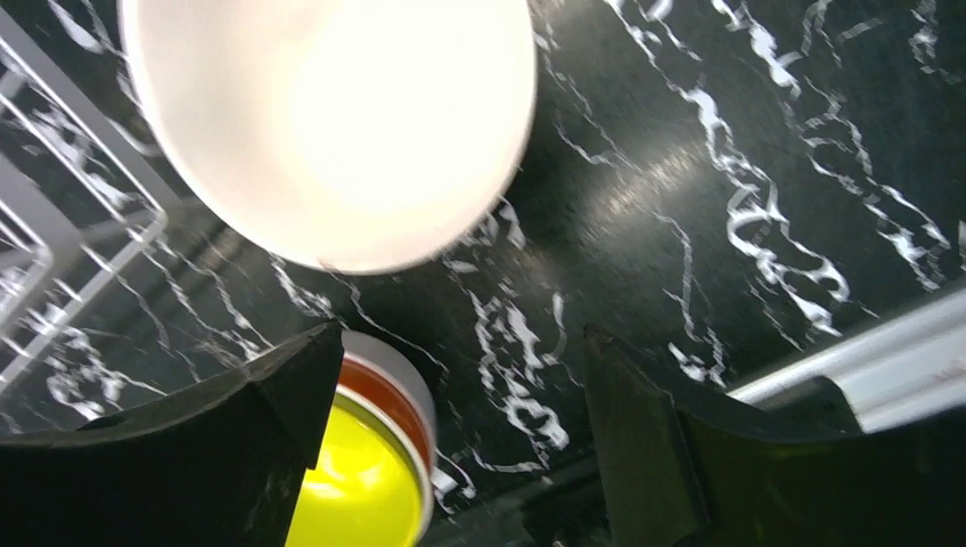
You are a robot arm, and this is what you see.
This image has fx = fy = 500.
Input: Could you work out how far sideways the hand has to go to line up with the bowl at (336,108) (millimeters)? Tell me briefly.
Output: 47 mm to the left or so.
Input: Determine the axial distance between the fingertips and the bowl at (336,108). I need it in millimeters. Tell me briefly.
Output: Around 87 mm forward.
